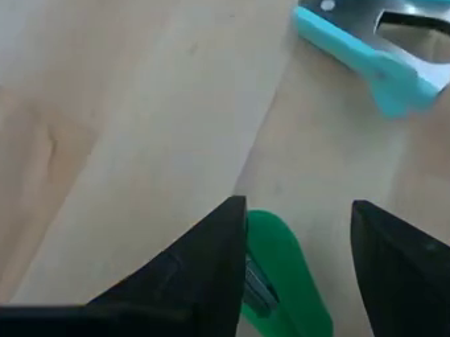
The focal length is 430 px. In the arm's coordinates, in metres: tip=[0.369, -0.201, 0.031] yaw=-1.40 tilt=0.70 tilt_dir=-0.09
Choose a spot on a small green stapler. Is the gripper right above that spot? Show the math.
Small green stapler: pixel (276, 284)
Going straight down, the gripper lands at: (271, 230)
Gap right in the image ≈ 0.001 m
Gap up in the image ≈ -0.017 m
Image right, in the arm's axes = (cos(yaw), sin(yaw)) = (cos(-1.40), sin(-1.40)) = (0.170, -0.985)
Image up, in the arm's axes = (-sin(yaw), cos(yaw)) = (0.985, 0.170)
Move = gap right × image right + gap up × image up = 0.001 × (0.170, -0.985) + (-0.017) × (0.985, 0.170) = (-0.017, -0.004) m
Goal = tip + move = (0.369, -0.201) + (-0.017, -0.004) = (0.352, -0.205) m
Length of the move = √((-0.017)² + (-0.004)²) = 0.017 m
Lined up (within 0.02 m)? 0.017 < 0.02, so yes
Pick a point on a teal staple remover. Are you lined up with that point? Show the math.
Teal staple remover: pixel (395, 27)
Going straight down, the gripper lands at: (271, 230)
Gap right in the image ≈ 0.049 m
Gap up in the image ≈ 0.078 m
Image right, in the arm's axes = (cos(yaw), sin(yaw)) = (cos(-1.40), sin(-1.40)) = (0.170, -0.985)
Image up, in the arm's axes = (-sin(yaw), cos(yaw)) = (0.985, 0.170)
Move = gap right × image right + gap up × image up = 0.049 × (0.170, -0.985) + 0.078 × (0.985, 0.170) = (0.085, -0.035) m
Goal = tip + move = (0.369, -0.201) + (0.085, -0.035) = (0.454, -0.236) m
Length of the move = √(0.085² + (-0.035)²) = 0.092 m
Lined up (within 0.02 m)? 0.092 ≥ 0.02, so no
